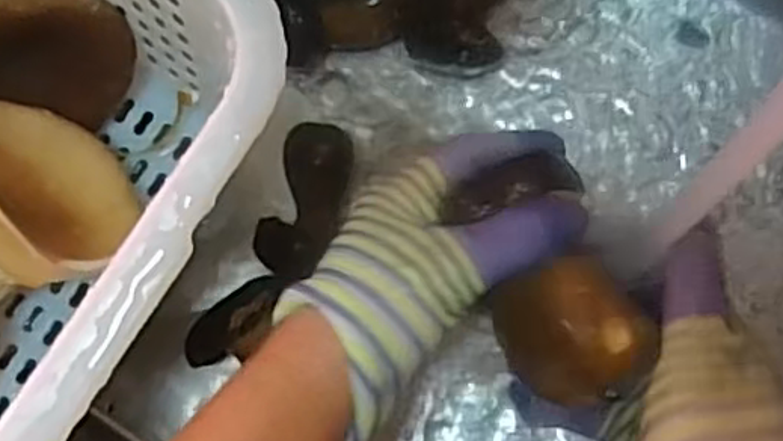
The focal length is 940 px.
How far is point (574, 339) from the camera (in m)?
0.345
